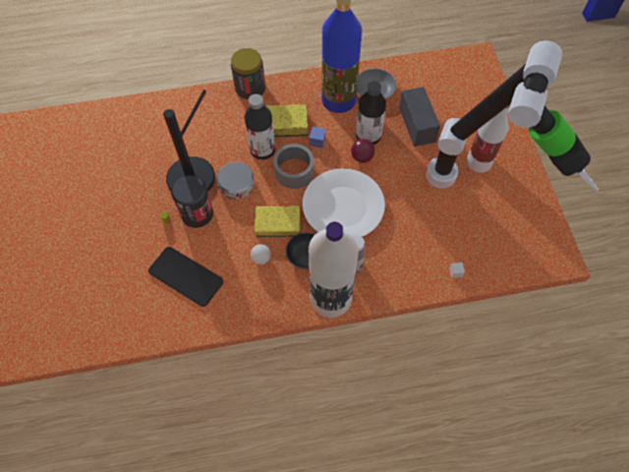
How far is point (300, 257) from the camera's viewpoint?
1.322 meters

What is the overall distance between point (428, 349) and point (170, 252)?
1.070 metres

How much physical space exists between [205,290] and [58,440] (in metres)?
1.019

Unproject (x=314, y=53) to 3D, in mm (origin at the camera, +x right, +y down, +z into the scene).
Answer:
(2, -800, 2661)

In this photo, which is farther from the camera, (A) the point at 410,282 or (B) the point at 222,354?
(B) the point at 222,354

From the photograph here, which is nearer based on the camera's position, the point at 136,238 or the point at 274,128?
the point at 136,238

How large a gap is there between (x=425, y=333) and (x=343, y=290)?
1.019 metres

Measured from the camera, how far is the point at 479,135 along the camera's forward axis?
1331 millimetres

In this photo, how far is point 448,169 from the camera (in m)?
1.357

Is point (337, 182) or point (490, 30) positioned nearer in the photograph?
point (337, 182)

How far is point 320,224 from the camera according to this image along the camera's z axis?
4.424 ft

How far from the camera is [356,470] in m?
1.882

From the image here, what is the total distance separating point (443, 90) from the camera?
1535mm

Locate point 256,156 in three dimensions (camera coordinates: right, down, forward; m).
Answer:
(-0.138, -0.187, 1.437)

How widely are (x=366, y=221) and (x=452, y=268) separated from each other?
21.5 cm

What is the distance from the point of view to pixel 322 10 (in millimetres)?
2781

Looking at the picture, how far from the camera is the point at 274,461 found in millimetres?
1895

